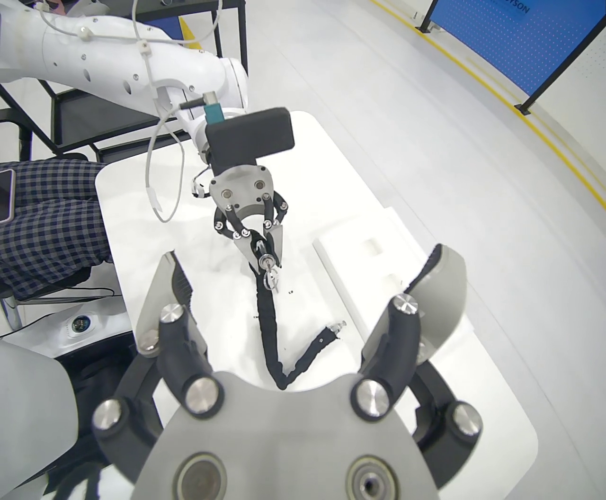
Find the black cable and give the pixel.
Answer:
[266,321]

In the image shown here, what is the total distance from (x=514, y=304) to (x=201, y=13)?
348.9 cm

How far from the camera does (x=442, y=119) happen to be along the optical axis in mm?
1813

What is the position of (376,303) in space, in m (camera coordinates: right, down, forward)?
(0.156, 0.121, 0.439)

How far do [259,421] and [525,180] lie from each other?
2443 mm

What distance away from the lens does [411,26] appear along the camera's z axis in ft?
8.479

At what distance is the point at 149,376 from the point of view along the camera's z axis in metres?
0.076

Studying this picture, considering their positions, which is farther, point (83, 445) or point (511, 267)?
point (511, 267)

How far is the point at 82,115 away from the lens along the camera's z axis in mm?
843

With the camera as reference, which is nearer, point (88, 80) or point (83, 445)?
point (88, 80)

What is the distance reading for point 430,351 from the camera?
0.246 ft

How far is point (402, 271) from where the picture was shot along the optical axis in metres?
0.473

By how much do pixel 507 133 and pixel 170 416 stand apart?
2879 millimetres

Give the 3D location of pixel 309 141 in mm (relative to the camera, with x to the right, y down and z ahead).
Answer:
(36, -280, 629)

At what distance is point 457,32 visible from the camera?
2.382 m

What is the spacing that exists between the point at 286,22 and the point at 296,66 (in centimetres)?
87.5

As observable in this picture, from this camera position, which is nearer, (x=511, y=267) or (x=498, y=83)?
(x=511, y=267)

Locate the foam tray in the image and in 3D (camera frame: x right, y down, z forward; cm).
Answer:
(341,273), at (8.8, 6.4, 44.4)

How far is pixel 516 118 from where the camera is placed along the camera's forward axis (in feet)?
6.565
